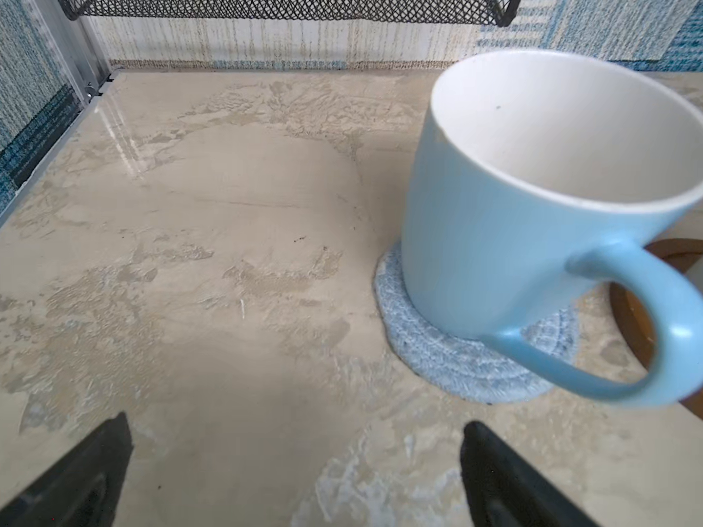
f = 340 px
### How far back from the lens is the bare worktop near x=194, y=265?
20.5 centimeters.

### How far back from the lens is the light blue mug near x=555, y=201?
9.9 centimeters.

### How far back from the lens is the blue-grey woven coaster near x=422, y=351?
18.5 centimeters.

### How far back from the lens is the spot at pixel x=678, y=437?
18.4 centimeters.

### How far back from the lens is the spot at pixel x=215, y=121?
29.3 centimeters.

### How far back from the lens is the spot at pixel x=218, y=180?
25.0 centimeters.

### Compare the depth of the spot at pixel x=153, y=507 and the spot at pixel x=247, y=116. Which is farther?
The spot at pixel x=247, y=116.

